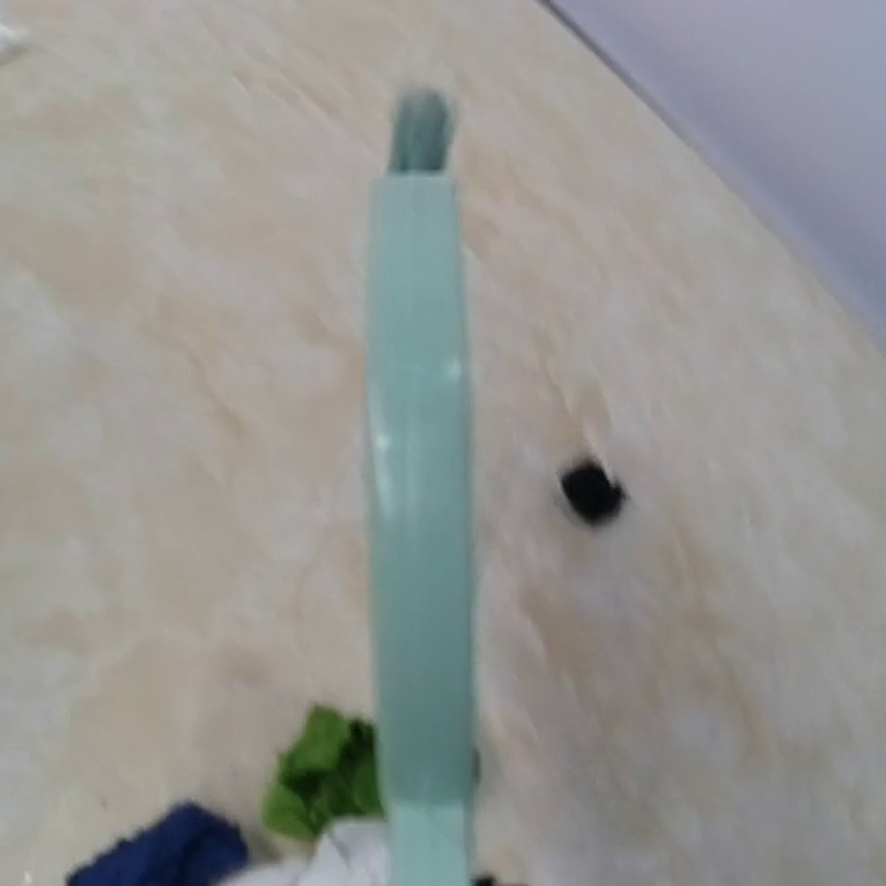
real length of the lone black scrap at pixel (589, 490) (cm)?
2.5 centimetres
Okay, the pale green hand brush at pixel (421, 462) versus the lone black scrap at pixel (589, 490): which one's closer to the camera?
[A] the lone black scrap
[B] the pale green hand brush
[B]
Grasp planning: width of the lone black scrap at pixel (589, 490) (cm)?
1.7 centimetres
